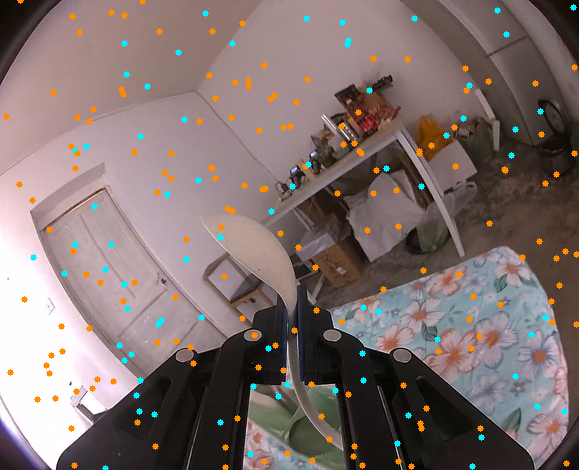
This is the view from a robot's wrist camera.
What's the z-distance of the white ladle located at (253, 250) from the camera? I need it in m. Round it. 0.1 m
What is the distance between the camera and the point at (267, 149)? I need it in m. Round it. 2.4 m
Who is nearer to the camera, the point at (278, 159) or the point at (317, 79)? the point at (317, 79)
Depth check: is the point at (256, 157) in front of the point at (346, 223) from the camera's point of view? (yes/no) no
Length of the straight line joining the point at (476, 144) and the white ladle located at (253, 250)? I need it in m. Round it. 1.9 m
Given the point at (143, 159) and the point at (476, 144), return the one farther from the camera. the point at (143, 159)
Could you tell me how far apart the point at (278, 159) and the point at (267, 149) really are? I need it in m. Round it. 0.2 m
